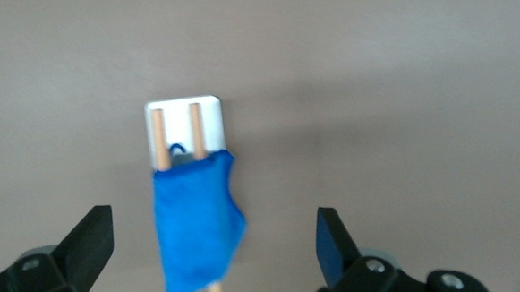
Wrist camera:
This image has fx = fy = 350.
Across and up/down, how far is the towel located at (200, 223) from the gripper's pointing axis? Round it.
3 centimetres to the left, 11 centimetres down
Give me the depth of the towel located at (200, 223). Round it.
Approximately 40 centimetres
